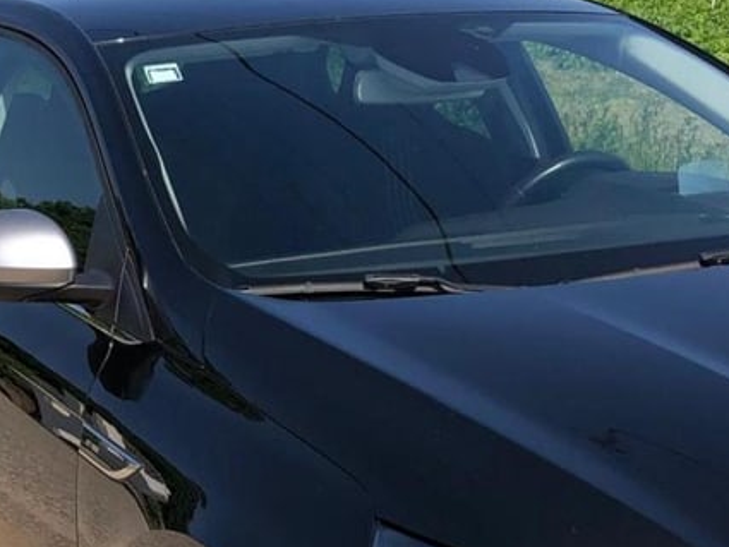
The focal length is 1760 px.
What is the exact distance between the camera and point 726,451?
249cm

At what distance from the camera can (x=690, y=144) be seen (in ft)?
13.0

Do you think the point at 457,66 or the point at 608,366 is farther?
the point at 457,66

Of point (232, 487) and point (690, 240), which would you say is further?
point (690, 240)

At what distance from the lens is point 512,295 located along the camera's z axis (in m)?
3.07

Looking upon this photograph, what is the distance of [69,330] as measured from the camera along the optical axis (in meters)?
3.23

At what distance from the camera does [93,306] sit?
316 cm

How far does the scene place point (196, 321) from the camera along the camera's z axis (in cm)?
294

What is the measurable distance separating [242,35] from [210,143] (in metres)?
0.46

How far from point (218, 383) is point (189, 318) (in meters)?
0.20

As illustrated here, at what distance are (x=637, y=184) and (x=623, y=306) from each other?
75cm

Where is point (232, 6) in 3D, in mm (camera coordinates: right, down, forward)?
(-297, -598, 3991)

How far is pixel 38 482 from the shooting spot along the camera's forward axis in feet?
10.7

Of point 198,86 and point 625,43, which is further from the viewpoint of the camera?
point 625,43

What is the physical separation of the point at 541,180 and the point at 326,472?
1.29m

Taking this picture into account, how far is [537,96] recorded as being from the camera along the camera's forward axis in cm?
403

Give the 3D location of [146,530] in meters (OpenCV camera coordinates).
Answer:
(-0.35, 0.41, 2.81)

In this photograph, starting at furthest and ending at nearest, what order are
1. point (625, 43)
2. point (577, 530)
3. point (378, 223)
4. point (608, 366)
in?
point (625, 43), point (378, 223), point (608, 366), point (577, 530)

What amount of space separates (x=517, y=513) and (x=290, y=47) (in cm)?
172

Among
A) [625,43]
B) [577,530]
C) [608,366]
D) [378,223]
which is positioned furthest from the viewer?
[625,43]

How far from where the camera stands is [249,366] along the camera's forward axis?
9.14 ft

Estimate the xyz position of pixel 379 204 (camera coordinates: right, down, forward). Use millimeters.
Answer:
(28, -130, 3399)

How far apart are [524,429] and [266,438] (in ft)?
1.29
